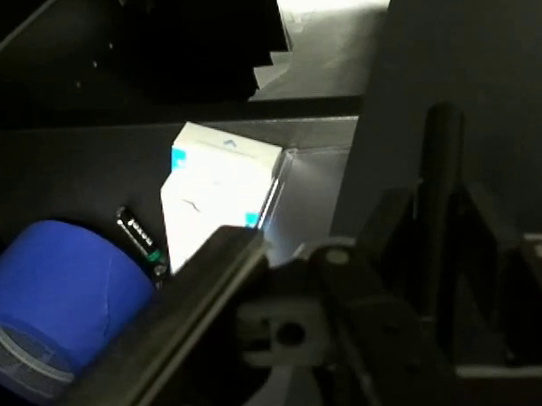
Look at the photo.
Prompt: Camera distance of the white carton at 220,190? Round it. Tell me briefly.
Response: About 0.34 meters from the camera.

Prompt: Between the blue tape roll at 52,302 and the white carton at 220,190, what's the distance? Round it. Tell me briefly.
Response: Roughly 0.14 meters.

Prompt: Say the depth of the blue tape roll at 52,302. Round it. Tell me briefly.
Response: Estimated at 0.41 meters.

